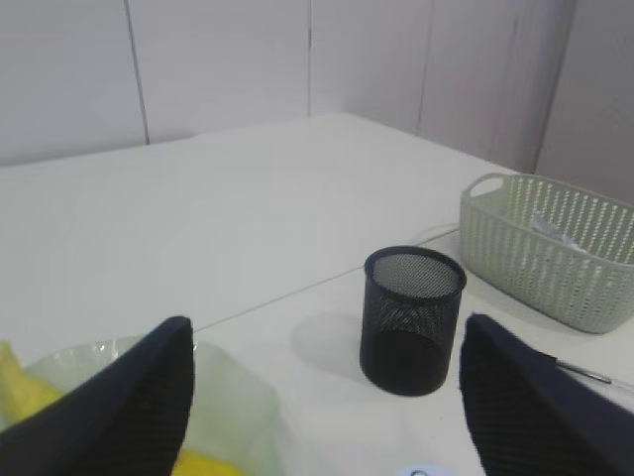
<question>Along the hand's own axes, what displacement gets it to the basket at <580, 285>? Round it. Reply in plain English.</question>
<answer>In the end effector's own frame, reaching the basket at <580, 285> takes a move of 0.25 m right, 0.15 m down and 0.32 m forward.</answer>
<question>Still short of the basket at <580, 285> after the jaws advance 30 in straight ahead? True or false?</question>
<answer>false</answer>
